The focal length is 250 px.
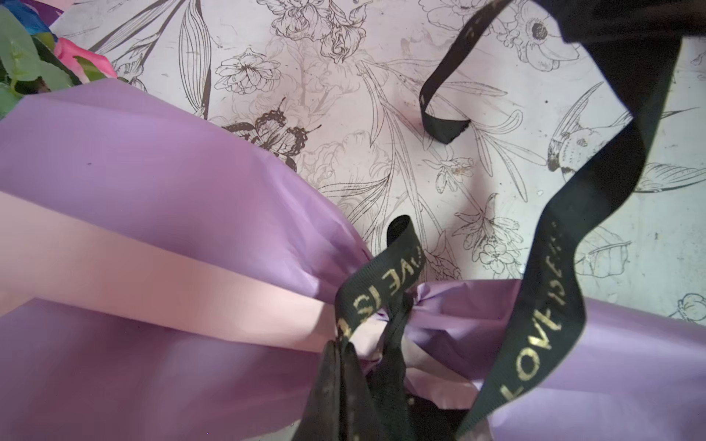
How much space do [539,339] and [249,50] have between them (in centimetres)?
30.4

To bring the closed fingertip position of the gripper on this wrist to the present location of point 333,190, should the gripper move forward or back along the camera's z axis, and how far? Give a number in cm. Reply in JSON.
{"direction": "forward", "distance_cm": 10.1}

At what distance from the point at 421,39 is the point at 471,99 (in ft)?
0.266

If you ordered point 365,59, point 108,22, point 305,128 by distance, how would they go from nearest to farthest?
point 305,128 → point 365,59 → point 108,22

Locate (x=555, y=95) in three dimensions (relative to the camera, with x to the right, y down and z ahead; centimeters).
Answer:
(19.1, -9.9, 21.9)

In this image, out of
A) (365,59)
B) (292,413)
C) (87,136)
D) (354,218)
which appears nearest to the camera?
(292,413)

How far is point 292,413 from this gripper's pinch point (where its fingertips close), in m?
0.033

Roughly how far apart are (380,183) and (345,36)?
16.0cm

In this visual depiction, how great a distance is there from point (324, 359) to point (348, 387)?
1.4 cm

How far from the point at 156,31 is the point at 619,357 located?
1.379ft

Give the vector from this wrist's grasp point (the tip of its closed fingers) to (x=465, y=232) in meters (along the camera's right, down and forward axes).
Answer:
(0.092, -0.039, 0.085)

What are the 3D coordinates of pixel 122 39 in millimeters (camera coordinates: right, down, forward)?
(-231, -176, 264)

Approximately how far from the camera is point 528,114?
213 mm

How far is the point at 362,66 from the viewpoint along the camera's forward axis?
0.238 metres

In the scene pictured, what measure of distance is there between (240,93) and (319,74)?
0.248 ft

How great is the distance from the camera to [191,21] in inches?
10.63

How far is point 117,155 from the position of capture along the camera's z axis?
0.123 metres

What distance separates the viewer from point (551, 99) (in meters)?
0.217

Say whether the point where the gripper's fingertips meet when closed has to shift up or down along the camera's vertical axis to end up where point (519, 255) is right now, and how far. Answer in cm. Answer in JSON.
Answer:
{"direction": "up", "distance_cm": 2.5}

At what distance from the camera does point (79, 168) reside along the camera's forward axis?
0.115 m

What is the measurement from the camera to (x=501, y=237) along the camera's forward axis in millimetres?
177

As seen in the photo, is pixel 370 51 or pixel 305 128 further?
pixel 370 51

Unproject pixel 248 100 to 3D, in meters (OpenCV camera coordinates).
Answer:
(-0.083, -0.099, 0.229)

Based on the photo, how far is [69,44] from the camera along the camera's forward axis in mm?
195

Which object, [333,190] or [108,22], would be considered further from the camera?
[108,22]

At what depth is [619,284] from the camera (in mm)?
164
